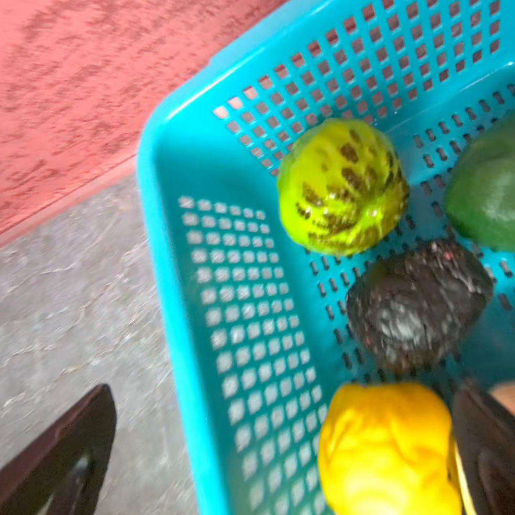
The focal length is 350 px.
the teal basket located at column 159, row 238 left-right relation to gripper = Left.
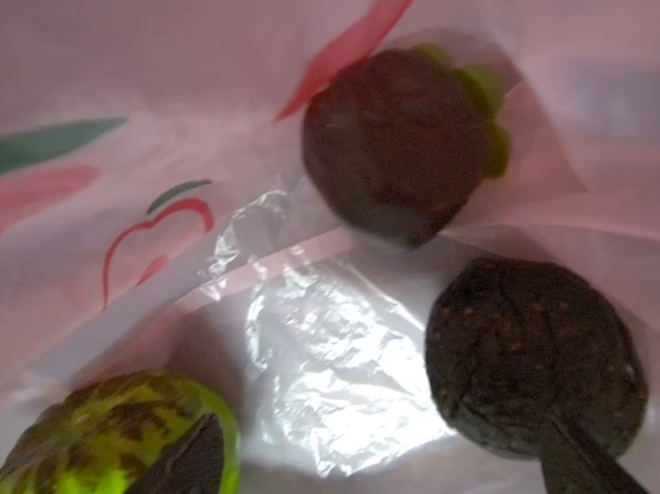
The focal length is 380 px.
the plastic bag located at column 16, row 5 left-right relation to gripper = Left.
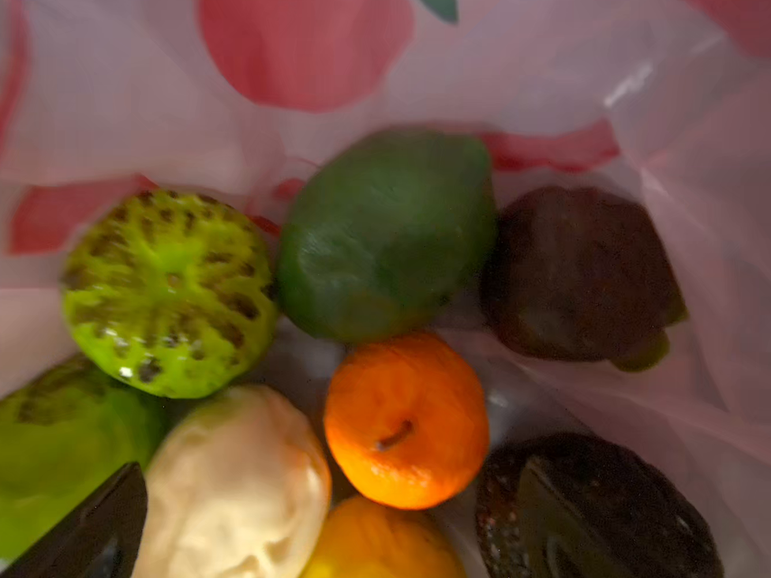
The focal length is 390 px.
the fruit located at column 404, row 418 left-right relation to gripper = Right.
